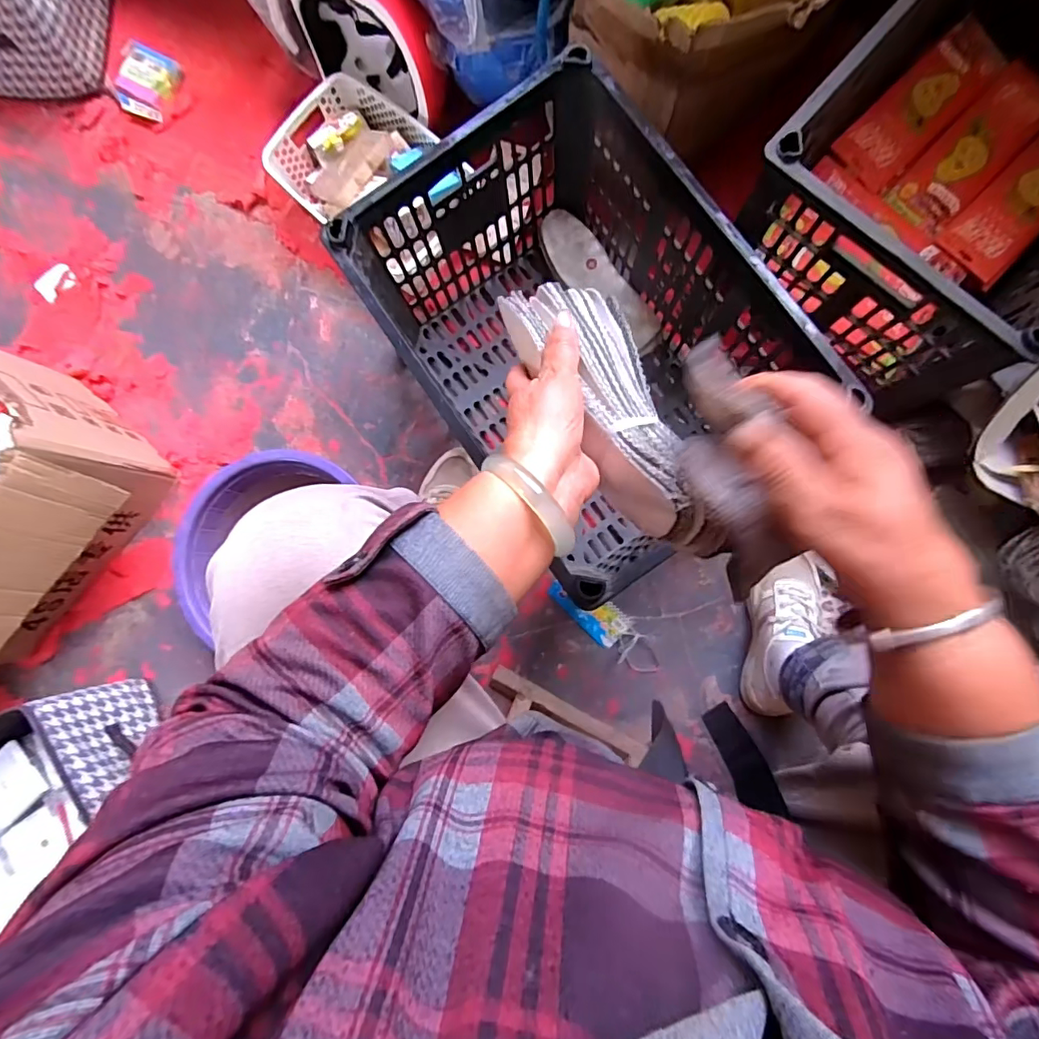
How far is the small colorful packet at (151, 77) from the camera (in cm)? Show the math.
Endpoints: (159, 52), (131, 115)
Actual size ≈ 11.6 cm
Apparent size = √((159 - 131)² + (115 - 52)²) = 69 px
Focal length ≈ 520 px
Distance from the camera = focal length · actual size / apparent size = 520 · 11.6 / 69 = 87.4 cm
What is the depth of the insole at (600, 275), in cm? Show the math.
Endpoints: (544, 216), (648, 351)
Actual size ≈ 24.8 cm
Apparent size = √((648 - 544)² + (351 - 216)²) = 170 px
Distance from the camera = focal length · actual size / apparent size = 520 · 24.8 / 170 = 75.9 cm
